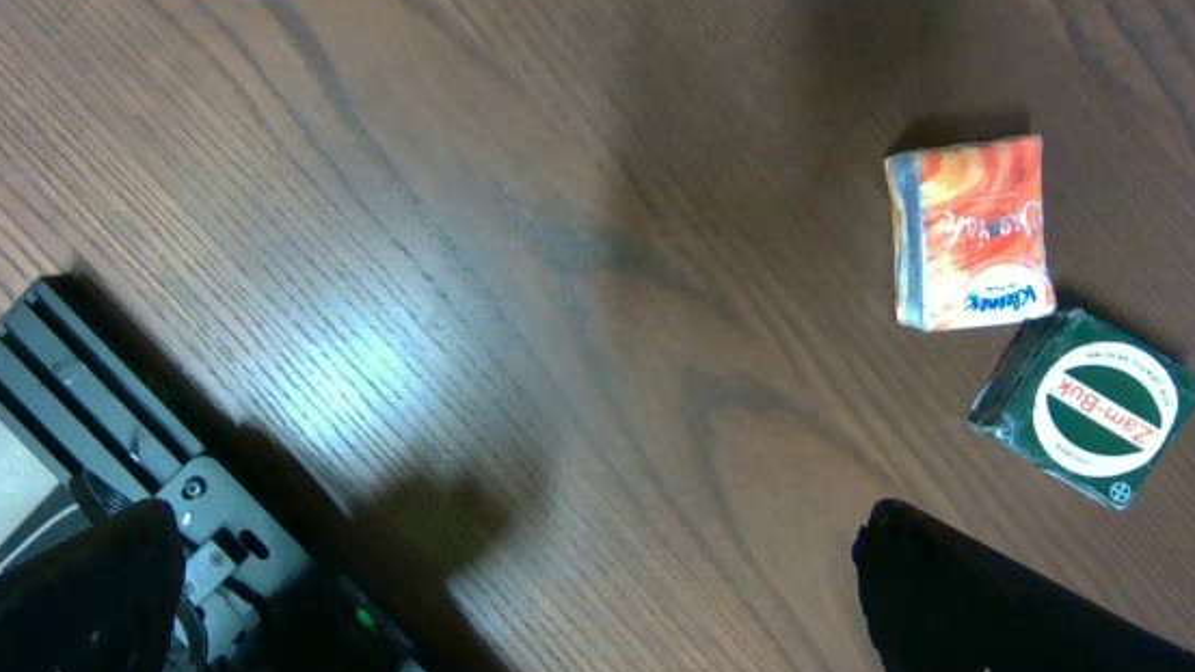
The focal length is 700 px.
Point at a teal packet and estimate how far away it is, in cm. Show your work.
Location: (1085, 400)
Edge pixels: (1045, 471), (1125, 332)
Span in pixels = sqrt((1125 - 1045)^2 + (471 - 332)^2) = 160 px
True span: about 6.4 cm
Distance = focal length * true span / span in pixels = 700 * 6.4 / 160 = 28.0 cm
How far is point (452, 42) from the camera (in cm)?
30.7
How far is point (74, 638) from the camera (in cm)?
7.5
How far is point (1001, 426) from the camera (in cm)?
28.8
